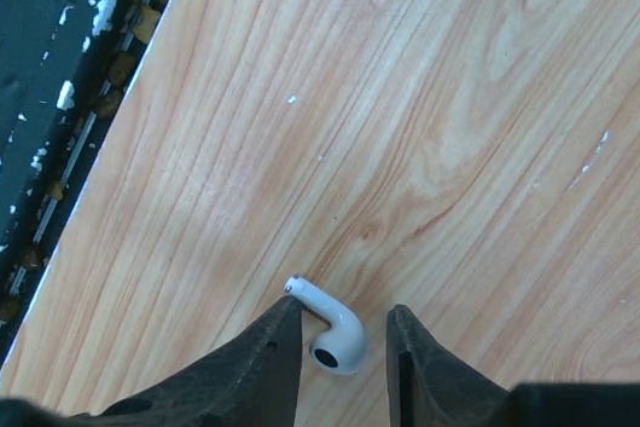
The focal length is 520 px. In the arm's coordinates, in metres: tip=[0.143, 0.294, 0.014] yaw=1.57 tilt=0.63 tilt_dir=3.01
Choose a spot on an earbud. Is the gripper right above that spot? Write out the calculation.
Earbud: pixel (337, 344)
Spot straight below the gripper: (342, 312)
Gap right in the picture ≈ -0.002 m
Gap up in the picture ≈ -0.009 m
Picture right, in the arm's axes = (cos(yaw), sin(yaw)) = (cos(1.57), sin(1.57)) = (0.001, 1.000)
Picture up, in the arm's axes = (-sin(yaw), cos(yaw)) = (-1.000, 0.001)
Move = gap right · picture right + gap up · picture up = -0.002 · (0.001, 1.000) + (-0.009) · (-1.000, 0.001) = (0.009, -0.002) m
Target = tip + move = (0.143, 0.294) + (0.009, -0.002) = (0.152, 0.292) m
Length of the move = √(0.009² + (-0.002)²) = 0.009 m
Lined up (within 0.02 m)? 0.009 < 0.02, so yes
